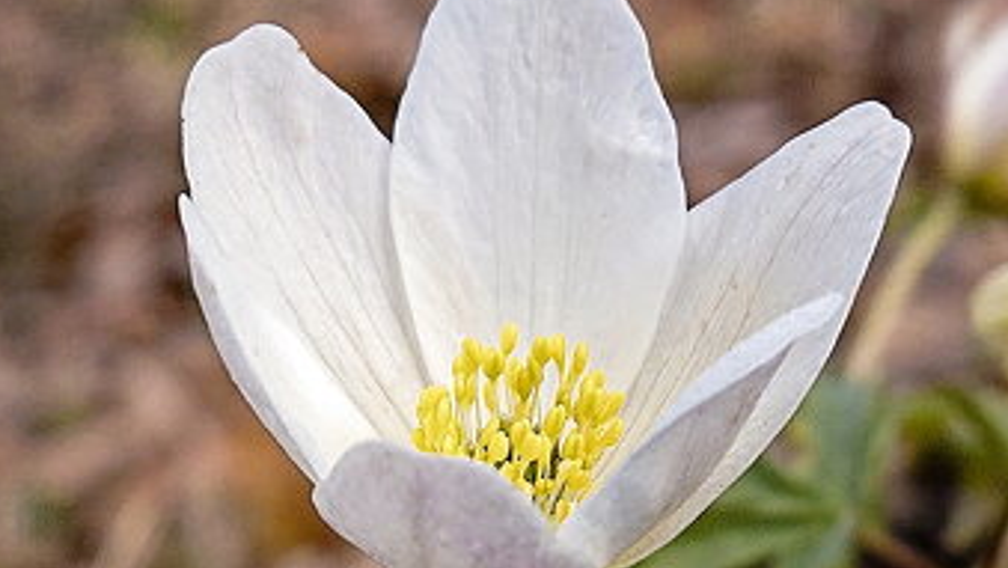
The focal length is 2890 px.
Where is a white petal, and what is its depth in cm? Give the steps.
Position in the image: (295, 248)
Edges: (248, 34), (349, 444)
Span in the image = sqrt((349 - 248)^2 + (444 - 34)^2) = 422 px
True span ≈ 2.1 cm
Depth = focal length * true span / span in the image = 2890 * 2.1 / 422 = 14.4 cm
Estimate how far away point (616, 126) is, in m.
0.14
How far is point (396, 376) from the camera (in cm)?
14.8
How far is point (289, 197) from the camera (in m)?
0.14
